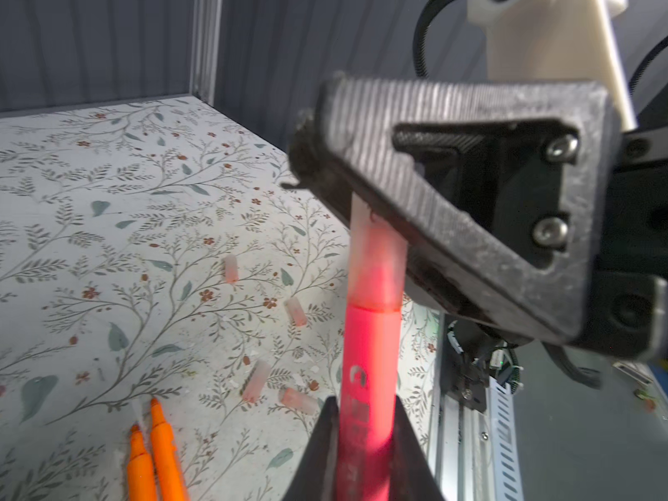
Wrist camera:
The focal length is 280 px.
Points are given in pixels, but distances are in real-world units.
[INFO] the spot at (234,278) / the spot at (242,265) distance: 1.1 in
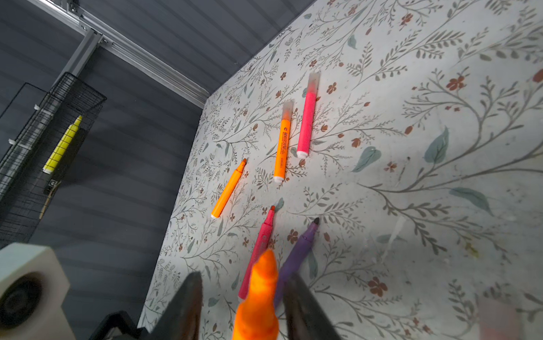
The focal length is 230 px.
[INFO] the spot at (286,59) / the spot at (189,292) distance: 18.2 in
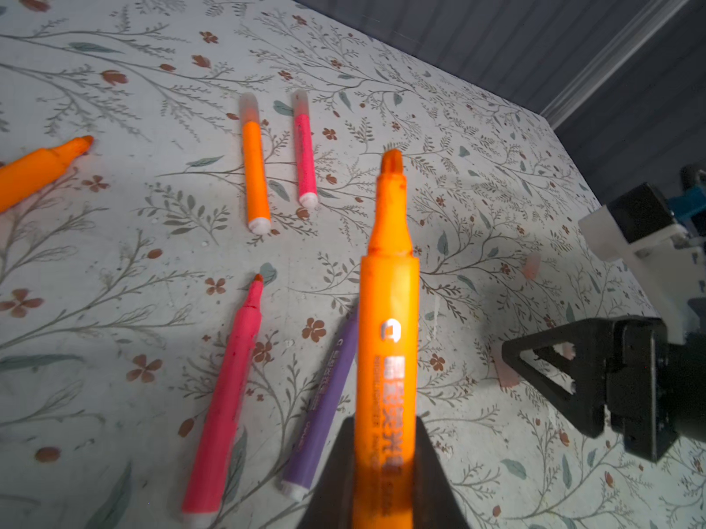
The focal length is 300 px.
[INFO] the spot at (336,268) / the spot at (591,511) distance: 11.1 in
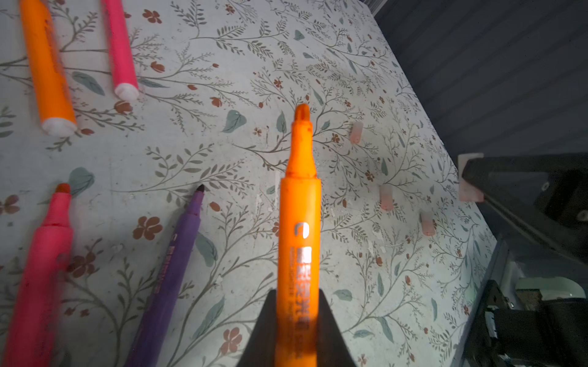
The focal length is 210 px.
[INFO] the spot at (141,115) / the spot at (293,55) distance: 9.2 in
